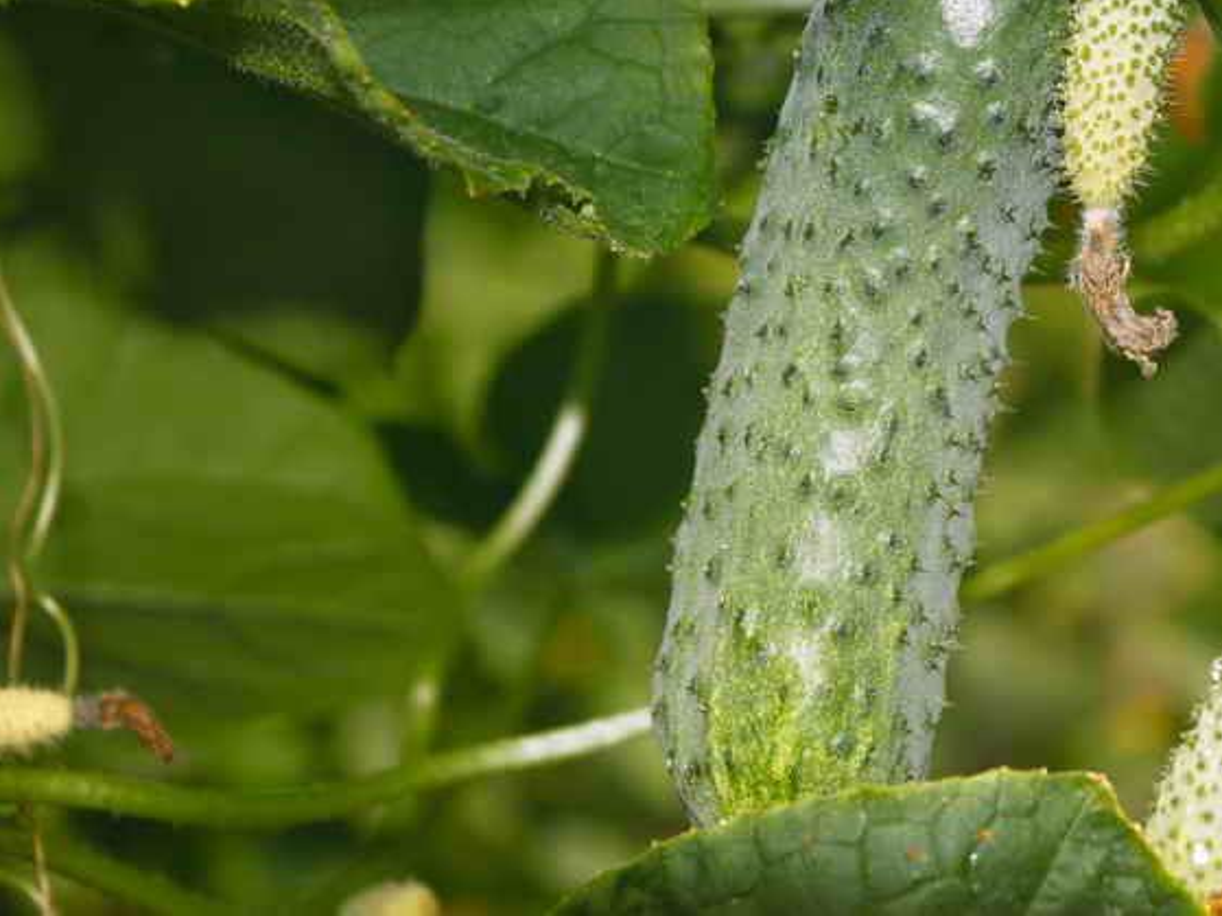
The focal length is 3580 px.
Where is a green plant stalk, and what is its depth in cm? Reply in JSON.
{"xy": [252, 801], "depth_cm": 44.6}
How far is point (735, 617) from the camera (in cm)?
39.4
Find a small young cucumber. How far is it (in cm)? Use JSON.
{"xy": [864, 355], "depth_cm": 39.8}
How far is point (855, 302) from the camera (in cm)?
39.9
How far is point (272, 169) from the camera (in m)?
0.508
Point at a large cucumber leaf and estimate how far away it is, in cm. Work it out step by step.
Location: (908, 858)
Edge pixels: (554, 914), (1144, 844)
Size in the image = √((1144 - 554)² + (914 - 844)²) = 594 px
True size ≈ 6.2 cm
Depth = focal length · true size / size in the image = 3580 · 6.2 / 594 = 37.4 cm
